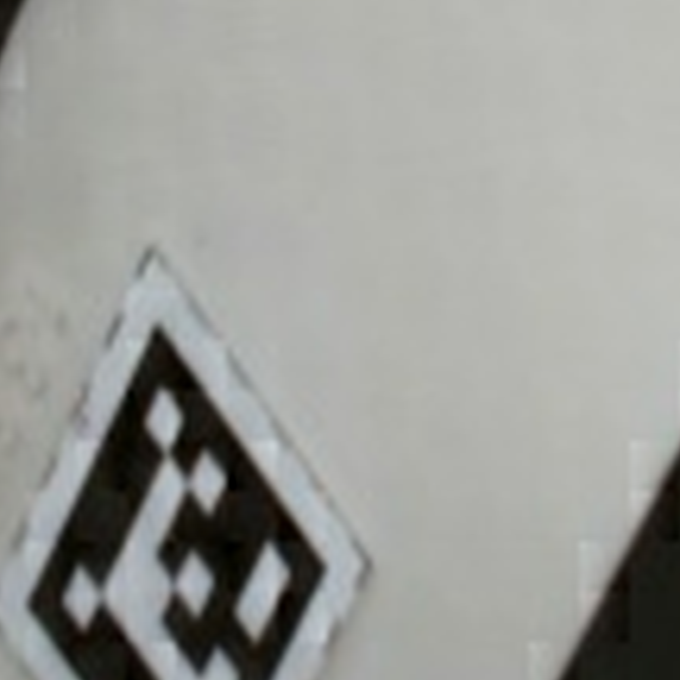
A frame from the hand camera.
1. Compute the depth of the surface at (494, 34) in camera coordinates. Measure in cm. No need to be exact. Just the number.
8
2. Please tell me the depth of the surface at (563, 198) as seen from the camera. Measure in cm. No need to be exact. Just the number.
9
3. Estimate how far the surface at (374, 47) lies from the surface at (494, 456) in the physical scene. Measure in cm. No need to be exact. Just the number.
2
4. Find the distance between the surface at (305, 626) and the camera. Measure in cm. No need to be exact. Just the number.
9
